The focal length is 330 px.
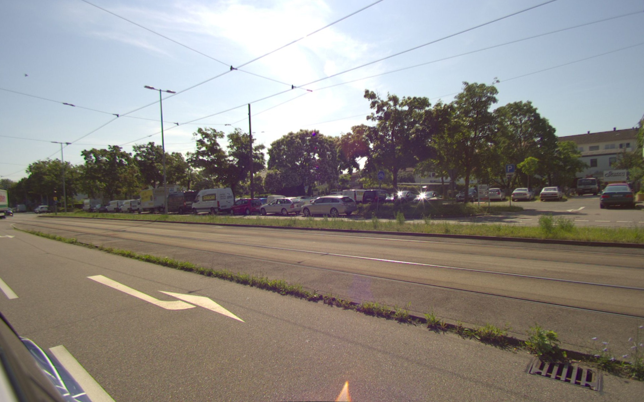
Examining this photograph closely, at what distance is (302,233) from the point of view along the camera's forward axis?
1389 cm

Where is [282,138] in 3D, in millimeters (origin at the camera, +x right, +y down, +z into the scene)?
(-6612, -11518, 64968)

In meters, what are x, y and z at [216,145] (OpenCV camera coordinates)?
(-11.50, -6.10, 38.26)

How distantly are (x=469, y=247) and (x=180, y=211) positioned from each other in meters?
35.3

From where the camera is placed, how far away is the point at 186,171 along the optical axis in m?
43.5

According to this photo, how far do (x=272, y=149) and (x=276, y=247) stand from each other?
5543 cm

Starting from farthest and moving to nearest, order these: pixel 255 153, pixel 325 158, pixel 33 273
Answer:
pixel 325 158
pixel 255 153
pixel 33 273

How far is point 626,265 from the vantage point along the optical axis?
634 centimetres

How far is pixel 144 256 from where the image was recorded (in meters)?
9.53

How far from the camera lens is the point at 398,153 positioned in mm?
24102

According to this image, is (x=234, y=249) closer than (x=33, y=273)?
No

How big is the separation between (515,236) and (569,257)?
2.38 metres

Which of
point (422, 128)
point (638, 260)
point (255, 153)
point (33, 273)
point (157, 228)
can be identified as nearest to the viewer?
point (638, 260)

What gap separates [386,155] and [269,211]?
36.4 ft

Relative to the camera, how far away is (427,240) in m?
10.5

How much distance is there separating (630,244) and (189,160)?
34.5 m

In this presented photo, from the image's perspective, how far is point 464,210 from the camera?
66.1 feet

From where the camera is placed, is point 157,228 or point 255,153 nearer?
point 157,228

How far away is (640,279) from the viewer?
5.27m

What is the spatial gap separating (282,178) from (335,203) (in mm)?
35183

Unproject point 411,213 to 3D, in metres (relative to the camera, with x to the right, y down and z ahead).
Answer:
(5.97, 0.82, 21.17)

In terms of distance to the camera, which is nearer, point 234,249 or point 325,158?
point 234,249

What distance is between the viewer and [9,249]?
13060mm
